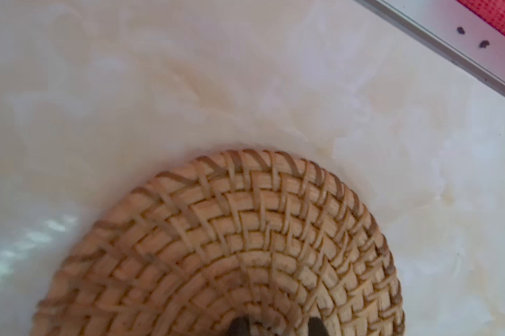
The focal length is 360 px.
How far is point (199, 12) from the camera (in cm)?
10.2
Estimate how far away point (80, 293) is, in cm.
8.5
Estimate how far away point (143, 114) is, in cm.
9.5
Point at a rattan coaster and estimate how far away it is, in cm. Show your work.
Location: (244, 233)
Endpoints: (39, 304), (401, 300)
Apparent size = sqrt((401 - 39)^2 + (304 - 300)^2) = 362 px
True size ≈ 10.3 cm
Distance from the camera = focal length * true size / apparent size = 360 * 10.3 / 362 = 10.2 cm
